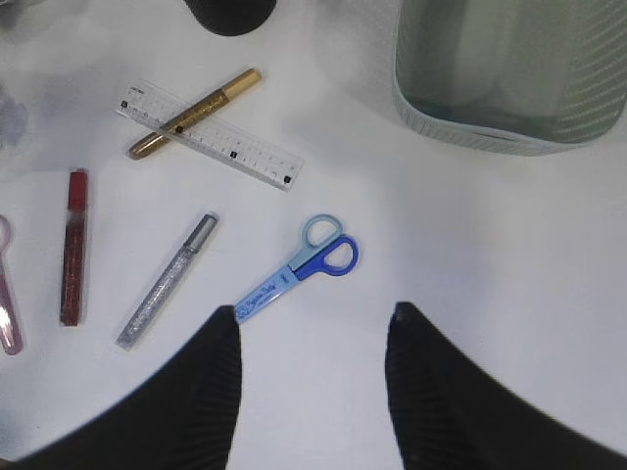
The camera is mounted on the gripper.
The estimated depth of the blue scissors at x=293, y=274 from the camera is three hundred ninety-four millimetres.
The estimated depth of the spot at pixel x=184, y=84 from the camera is four hundred twenty-five millimetres.
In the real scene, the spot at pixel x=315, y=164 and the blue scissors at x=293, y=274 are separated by ninety-four millimetres, point to point.
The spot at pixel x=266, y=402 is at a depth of three hundred ninety-four millimetres.
